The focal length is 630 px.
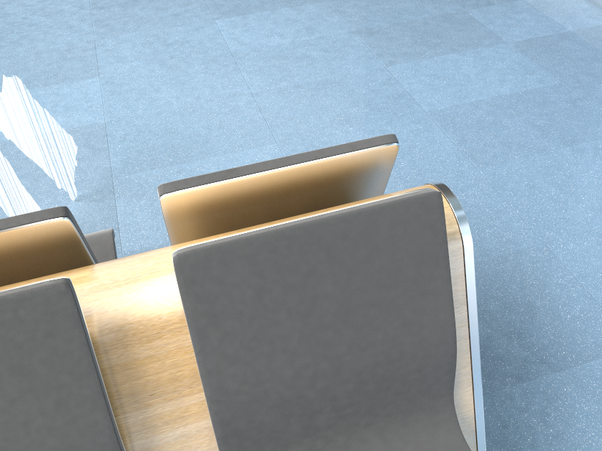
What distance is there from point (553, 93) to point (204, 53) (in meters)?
1.90

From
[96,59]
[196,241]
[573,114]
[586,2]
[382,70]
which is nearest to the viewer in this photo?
[196,241]

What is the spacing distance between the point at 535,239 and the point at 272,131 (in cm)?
128

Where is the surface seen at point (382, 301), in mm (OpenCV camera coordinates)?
(151, 139, 1171)

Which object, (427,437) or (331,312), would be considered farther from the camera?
(427,437)

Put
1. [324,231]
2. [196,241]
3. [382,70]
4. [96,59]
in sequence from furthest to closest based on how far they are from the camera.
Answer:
[96,59]
[382,70]
[196,241]
[324,231]

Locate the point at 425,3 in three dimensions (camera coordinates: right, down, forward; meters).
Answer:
(0.79, -1.42, 3.98)

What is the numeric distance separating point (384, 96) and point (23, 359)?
95.9 inches

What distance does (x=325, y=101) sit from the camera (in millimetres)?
3134

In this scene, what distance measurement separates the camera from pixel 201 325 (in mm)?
1095

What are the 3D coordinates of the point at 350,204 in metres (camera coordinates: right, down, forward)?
(0.10, -0.04, 1.31)

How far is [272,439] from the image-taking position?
1.24 metres

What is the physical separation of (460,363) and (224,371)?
53 centimetres

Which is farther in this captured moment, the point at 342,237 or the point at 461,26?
the point at 461,26

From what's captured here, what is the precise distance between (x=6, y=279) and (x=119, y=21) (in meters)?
3.11

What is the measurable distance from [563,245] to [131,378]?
1693mm

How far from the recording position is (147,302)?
115 cm

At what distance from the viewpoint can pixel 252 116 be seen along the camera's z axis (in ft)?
10.1

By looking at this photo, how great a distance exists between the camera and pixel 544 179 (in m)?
2.58

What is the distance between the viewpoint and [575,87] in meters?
3.11

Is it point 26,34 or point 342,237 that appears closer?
point 342,237

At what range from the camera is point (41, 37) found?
12.8ft

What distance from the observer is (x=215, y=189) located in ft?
4.00
